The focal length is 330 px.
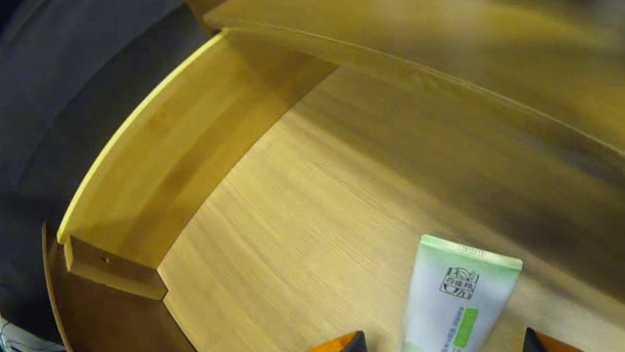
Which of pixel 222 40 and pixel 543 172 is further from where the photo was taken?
pixel 222 40

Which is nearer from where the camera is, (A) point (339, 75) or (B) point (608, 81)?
(B) point (608, 81)

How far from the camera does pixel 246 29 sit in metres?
0.175

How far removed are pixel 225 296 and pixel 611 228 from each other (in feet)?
0.799

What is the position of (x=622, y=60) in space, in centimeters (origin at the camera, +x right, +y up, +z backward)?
(8.6, 4.5, -6.3)

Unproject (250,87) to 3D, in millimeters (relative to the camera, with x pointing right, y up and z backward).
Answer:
(-51, 74, -243)

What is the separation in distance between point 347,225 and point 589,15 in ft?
0.580

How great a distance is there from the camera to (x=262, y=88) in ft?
0.822

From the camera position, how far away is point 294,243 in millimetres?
209

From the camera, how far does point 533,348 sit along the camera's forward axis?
0.306ft

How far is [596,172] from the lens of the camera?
57 mm

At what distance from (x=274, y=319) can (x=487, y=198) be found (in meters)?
0.152

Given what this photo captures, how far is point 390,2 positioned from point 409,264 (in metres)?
0.149

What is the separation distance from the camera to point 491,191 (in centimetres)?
17.0

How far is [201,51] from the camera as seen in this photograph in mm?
206

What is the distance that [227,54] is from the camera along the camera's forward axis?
0.217m

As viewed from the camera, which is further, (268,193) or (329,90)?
(329,90)
